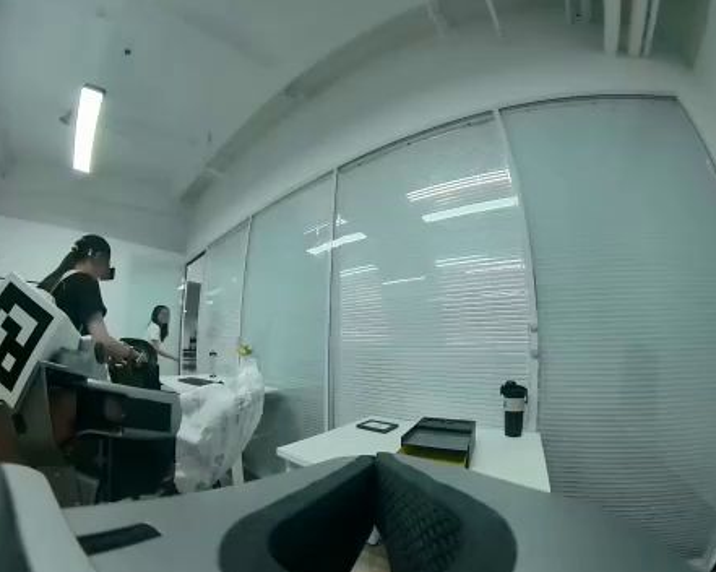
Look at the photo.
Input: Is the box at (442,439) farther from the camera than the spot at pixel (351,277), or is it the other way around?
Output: The spot at pixel (351,277).
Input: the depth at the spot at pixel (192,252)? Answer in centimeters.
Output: Roughly 342.0cm.
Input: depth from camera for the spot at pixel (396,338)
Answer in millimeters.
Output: Roughly 1170mm.
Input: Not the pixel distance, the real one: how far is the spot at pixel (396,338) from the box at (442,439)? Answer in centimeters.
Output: Roughly 60.0cm.
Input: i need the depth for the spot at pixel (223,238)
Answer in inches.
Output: Roughly 108.2in.
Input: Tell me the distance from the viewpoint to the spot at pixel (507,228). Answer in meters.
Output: Roughly 0.982m.
